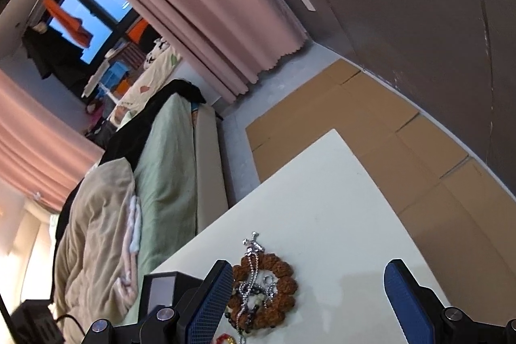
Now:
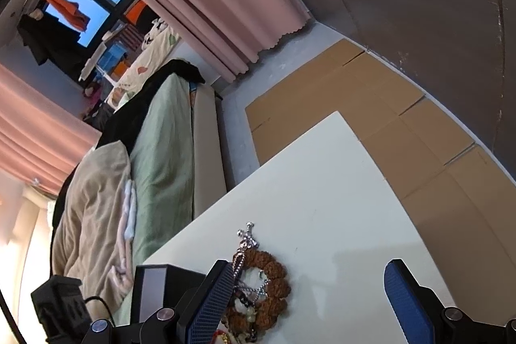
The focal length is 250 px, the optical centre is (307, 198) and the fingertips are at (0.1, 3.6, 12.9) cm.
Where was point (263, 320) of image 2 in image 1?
[272, 315]
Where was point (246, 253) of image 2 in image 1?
[253, 257]
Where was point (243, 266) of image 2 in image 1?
[249, 269]
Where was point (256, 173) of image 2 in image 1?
[259, 188]
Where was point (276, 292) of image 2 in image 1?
[285, 288]
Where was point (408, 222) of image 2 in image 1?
[405, 234]
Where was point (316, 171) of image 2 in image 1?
[318, 182]
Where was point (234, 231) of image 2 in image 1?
[239, 240]
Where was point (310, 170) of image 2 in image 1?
[313, 182]
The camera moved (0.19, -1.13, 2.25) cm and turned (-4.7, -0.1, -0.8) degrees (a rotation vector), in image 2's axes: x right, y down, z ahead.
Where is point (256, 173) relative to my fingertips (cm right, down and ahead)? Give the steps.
In image 1: (259, 188)
Lens distortion: small
Corrected for the turn = (259, 188) rotated by (4.7, 0.1, 0.8) degrees = (259, 167)
Parallax in y = 167 − 173 = -6 px, too small to triangulate
Depth ≈ 31.1 cm
Right of the camera = (x − centre x) × depth / focal length = (256 − 307) × 31.1 / 250 = -6.3 cm
Down from the camera = (y − centre y) × depth / focal length = (173 − 198) × 31.1 / 250 = -3.1 cm
Offset = (right, down, depth) − fingertips = (-6.3, -3.1, 31.1) − (0.1, 3.6, 12.9) = (-6.4, -6.7, 18.2) cm
If I closed now, would that point be between the fingertips? no
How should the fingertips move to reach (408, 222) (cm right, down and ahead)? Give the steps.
In image 1: (405, 234)
Lens distortion: small
Corrected for the turn = (405, 234) rotated by (4.7, 0.1, 0.8) degrees = (404, 215)
Parallax in y = 215 − 222 = -7 px, too small to triangulate
Depth ≈ 18.6 cm
Right of the camera ≈ 8.0 cm
Down from the camera ≈ 1.8 cm
Offset = (right, down, depth) − fingertips = (8.0, 1.8, 18.6) − (0.1, 3.6, 12.9) = (7.9, -1.8, 5.7) cm
If I closed now, would that point be between the fingertips? no
